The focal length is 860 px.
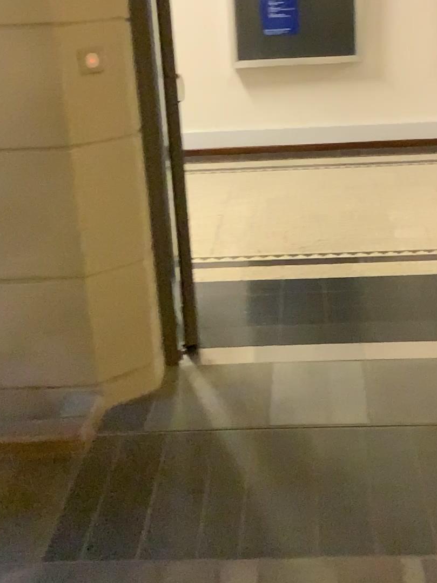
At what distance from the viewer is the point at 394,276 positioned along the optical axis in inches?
161

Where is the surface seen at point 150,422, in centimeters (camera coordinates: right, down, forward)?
(-22, 44, 295)

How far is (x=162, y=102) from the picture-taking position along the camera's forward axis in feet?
10.1

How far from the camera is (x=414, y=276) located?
13.4ft

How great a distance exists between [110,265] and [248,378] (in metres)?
0.67

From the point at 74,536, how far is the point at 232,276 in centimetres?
202

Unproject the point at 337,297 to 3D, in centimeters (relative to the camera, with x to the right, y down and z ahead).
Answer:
(55, 3, 393)

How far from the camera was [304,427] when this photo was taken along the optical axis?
2863mm

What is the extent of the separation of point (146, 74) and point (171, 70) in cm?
12

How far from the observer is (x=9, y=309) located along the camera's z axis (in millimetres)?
2980

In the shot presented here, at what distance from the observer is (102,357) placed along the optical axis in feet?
9.96

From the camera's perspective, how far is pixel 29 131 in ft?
9.01

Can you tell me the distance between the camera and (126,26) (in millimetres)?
2778

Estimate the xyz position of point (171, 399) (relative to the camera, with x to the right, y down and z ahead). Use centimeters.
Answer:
(-17, 38, 312)

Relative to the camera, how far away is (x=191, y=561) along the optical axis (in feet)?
7.46
